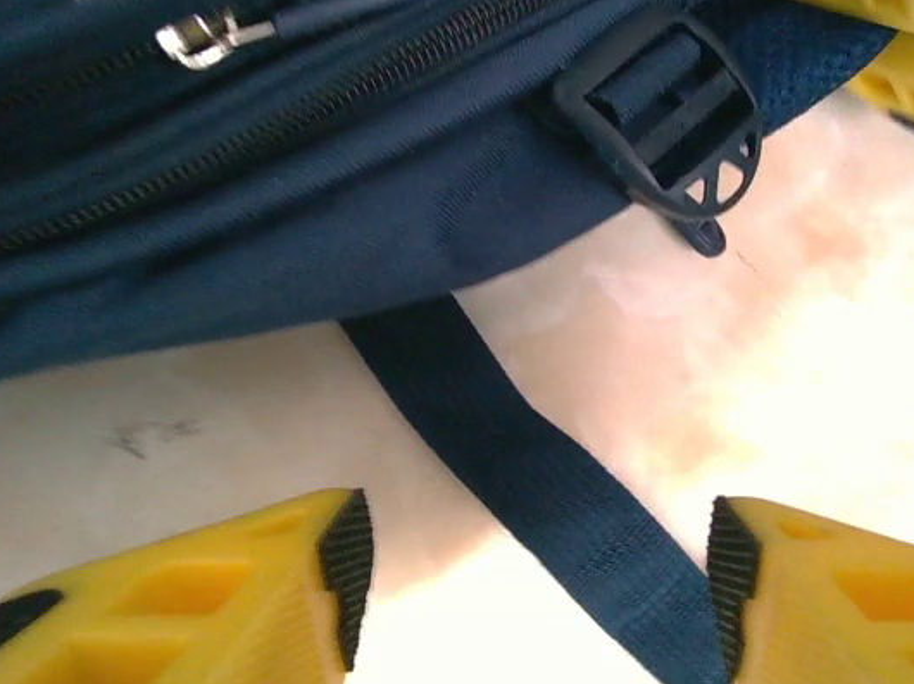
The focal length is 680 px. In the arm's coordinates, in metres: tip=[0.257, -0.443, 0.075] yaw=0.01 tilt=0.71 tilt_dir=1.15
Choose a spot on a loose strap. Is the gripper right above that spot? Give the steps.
Loose strap: at (495, 429)
Where the gripper would land: (452, 481)
Gap right in the picture ~ 0.009 m
Gap up in the picture ~ 0.011 m
Picture right, in the arm's axes = (cos(yaw), sin(yaw)) = (cos(0.01), sin(0.01)) = (1.000, 0.010)
Picture up, in the arm's axes = (-sin(yaw), cos(yaw)) = (-0.010, 1.000)
Move = gap right * picture right + gap up * picture up = 0.009 * (1.000, 0.010) + 0.011 * (-0.010, 1.000) = (0.009, 0.011) m
Target = tip + move = (0.257, -0.443) + (0.009, 0.011) = (0.266, -0.432) m
Length of the move = sqrt(0.009**2 + 0.011**2) = 0.014 m
Lined up (within 0.02 m)? 0.014 < 0.02, so yes
